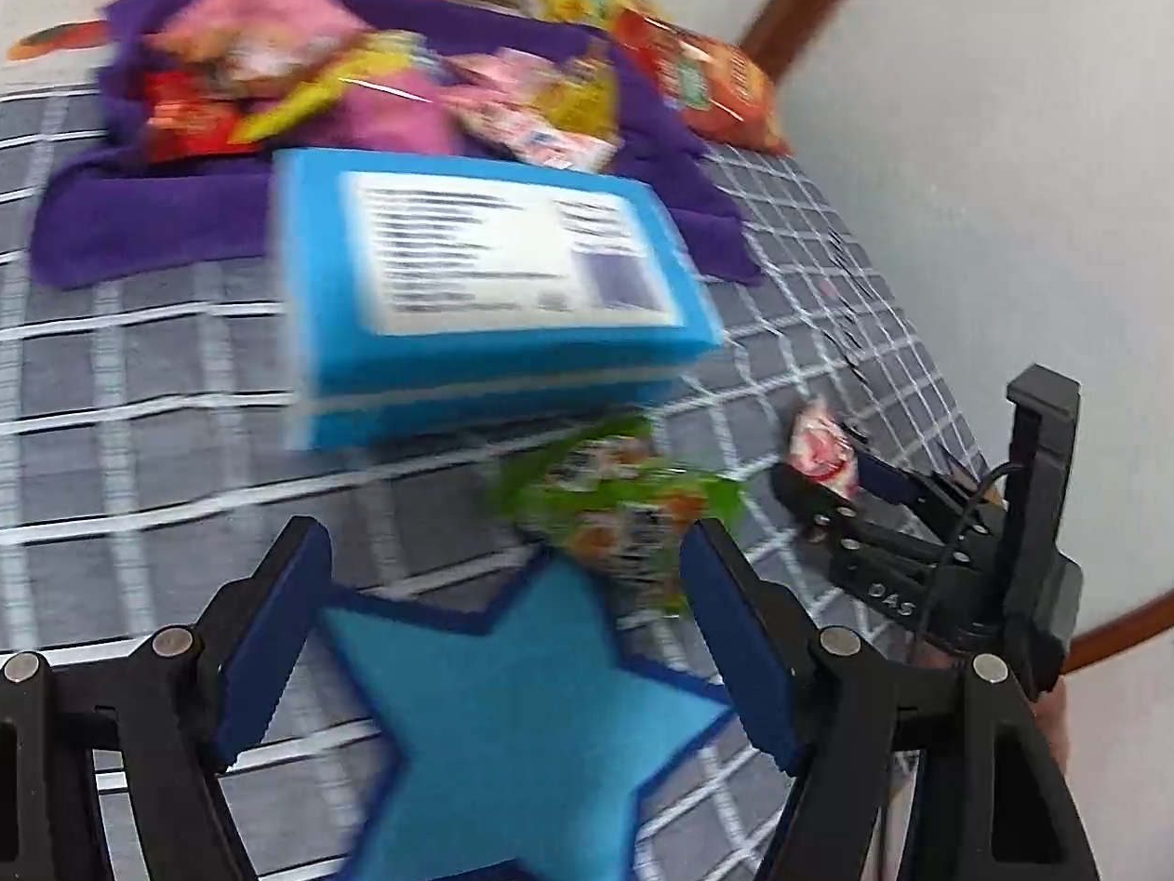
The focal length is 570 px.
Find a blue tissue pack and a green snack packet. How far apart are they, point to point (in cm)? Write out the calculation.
Blue tissue pack: at (450, 290), depth ≈ 16.8 cm
Green snack packet: at (600, 496), depth ≈ 17.6 cm
Gap across the image ≈ 7.8 cm
Depth gap = 17.6 − 16.8 = 0.8 cm
Total distance = √(gap across the image² + depth gap²) = √(7.8² + 0.8²) = 7.8 cm
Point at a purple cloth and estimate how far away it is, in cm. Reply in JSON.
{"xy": [109, 219], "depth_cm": 16.6}
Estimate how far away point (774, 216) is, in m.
0.421
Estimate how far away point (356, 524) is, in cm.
17.6
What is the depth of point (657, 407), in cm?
25.4
